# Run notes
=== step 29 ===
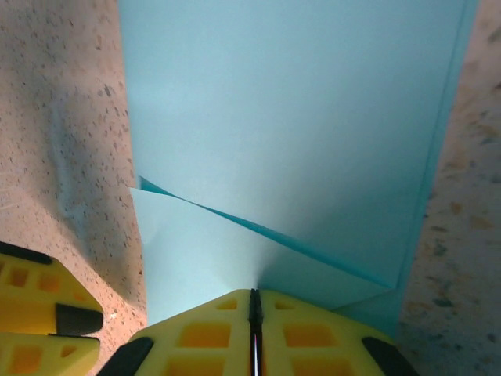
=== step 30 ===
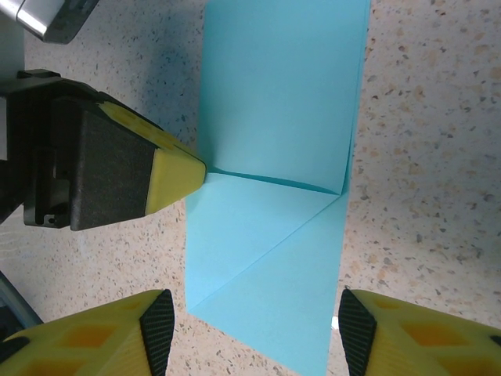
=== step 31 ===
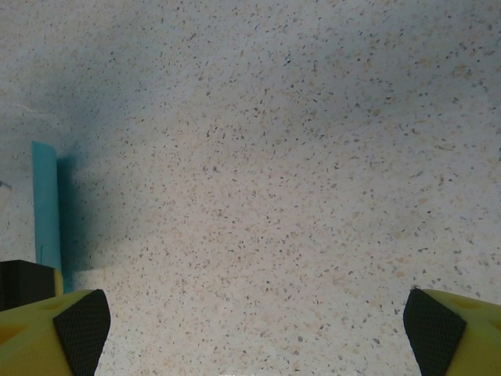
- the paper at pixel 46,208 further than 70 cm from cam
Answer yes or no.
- no
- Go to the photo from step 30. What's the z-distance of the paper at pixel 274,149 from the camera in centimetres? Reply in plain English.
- 16.0 cm, roughly.
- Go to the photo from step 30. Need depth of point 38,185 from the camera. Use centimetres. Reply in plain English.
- Roughly 13.8 cm.
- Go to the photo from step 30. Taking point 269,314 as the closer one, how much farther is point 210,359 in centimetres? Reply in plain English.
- by 2.9 cm
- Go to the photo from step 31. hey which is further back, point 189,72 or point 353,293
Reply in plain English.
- Point 189,72 is farther.
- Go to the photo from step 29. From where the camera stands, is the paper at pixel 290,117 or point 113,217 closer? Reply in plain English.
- Going with the paper at pixel 290,117.
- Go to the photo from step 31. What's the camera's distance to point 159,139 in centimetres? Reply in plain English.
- Estimated at 28.7 cm.
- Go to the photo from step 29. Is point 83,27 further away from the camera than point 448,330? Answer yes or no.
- yes
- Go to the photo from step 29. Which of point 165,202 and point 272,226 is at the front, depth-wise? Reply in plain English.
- Point 272,226 is closer to the camera.
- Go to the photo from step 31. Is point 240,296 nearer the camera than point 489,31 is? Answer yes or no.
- no
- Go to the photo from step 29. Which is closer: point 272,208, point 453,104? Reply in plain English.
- Point 453,104 sits closer.
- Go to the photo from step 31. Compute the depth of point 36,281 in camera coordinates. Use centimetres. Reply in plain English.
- It's roughly 24.1 cm from the lens.
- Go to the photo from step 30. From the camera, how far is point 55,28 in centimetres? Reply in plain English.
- About 11.8 cm from the camera.
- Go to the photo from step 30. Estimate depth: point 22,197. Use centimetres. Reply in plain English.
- The depth is 13.6 cm.
